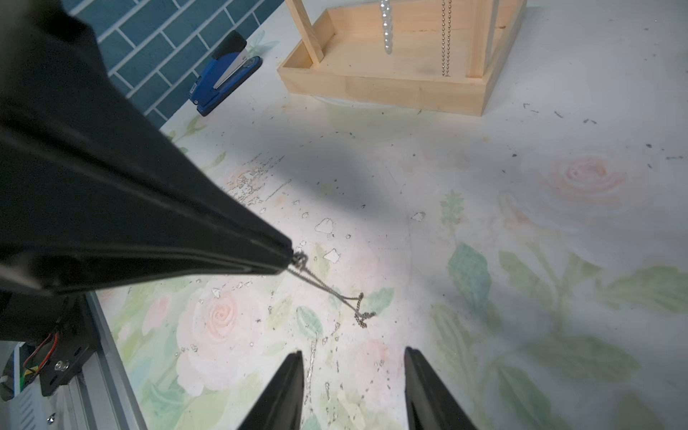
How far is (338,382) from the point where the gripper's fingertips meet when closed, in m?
0.125

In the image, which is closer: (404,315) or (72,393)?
(404,315)

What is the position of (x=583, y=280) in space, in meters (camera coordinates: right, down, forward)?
(0.173, 0.039, 0.177)

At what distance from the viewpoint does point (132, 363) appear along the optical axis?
10.65 inches

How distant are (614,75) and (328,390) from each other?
0.390 m

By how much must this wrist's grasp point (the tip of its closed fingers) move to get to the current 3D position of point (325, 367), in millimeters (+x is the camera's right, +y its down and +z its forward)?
(-19, 64, 110)

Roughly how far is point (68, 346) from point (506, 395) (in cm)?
47.3

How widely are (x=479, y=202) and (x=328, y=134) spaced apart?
8.30 inches

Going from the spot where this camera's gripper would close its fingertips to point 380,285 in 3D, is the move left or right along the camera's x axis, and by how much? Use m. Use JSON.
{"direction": "right", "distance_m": 0.030}

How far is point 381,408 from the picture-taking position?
0.592ft

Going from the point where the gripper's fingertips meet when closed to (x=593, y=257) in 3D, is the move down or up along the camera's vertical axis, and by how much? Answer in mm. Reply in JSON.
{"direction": "up", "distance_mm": 27}

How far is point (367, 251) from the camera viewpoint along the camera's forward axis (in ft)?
0.789

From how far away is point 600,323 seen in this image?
164mm

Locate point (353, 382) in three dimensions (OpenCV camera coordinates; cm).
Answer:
(0.5, 11.9, 19.4)

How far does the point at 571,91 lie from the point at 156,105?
2.487 feet

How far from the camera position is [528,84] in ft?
0.877

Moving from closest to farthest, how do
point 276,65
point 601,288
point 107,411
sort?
point 601,288 < point 107,411 < point 276,65

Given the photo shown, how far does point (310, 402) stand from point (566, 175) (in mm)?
285

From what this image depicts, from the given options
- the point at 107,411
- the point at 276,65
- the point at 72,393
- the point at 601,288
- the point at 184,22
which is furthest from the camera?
the point at 184,22

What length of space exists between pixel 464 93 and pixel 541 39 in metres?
0.133

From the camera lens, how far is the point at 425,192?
0.817ft

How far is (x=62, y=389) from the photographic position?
0.285m

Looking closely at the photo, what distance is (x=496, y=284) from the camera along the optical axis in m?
0.193

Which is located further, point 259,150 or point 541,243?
point 259,150

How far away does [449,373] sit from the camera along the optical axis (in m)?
0.177

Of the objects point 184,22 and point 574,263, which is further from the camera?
point 184,22

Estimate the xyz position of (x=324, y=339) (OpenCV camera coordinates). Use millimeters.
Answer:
(-20, 97, 216)
